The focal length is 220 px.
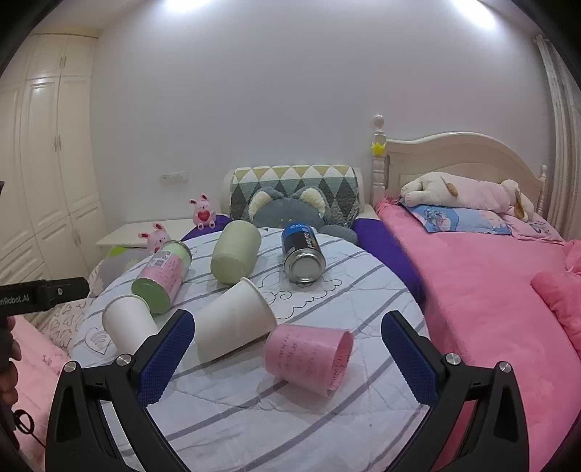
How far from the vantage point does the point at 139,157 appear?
1.258m

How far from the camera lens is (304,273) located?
33.5 centimetres

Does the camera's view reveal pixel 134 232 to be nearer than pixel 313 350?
No

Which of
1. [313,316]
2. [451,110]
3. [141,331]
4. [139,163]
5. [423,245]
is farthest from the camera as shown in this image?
[139,163]

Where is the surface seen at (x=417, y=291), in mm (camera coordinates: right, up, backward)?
(389, -124, -576)

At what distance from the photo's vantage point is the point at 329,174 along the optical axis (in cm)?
108.1

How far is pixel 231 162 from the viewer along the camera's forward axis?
1.231m

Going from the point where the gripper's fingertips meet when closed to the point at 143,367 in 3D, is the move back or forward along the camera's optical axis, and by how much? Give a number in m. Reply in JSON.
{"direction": "back", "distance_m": 0.069}

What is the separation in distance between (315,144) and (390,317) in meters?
1.196

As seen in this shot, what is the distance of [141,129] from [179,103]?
1.184 ft

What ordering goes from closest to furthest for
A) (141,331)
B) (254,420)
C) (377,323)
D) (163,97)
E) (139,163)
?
1. (254,420)
2. (141,331)
3. (377,323)
4. (163,97)
5. (139,163)

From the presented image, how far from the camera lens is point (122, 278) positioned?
0.366 m

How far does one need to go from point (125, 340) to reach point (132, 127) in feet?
5.469

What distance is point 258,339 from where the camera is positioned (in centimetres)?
24.8

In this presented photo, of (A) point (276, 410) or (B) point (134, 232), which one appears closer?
(A) point (276, 410)

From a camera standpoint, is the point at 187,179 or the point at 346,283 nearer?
the point at 346,283

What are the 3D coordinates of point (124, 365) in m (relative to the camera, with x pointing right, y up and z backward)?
(-0.059, -0.042, -0.058)

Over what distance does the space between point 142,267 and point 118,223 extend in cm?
162.9

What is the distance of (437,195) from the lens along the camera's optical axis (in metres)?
0.897

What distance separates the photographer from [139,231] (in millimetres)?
1314

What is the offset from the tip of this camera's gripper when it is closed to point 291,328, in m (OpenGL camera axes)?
(0.003, -0.036, -0.068)

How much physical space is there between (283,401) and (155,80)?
173.3cm

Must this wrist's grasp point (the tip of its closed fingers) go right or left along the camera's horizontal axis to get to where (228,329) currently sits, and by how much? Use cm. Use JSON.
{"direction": "left", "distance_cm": 5.9}

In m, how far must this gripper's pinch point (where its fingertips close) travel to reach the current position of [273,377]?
0.117

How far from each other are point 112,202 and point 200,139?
103.2cm

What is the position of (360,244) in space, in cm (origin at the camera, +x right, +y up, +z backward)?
(28.1, 1.8, -82.1)

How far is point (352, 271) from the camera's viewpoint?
14.31 inches
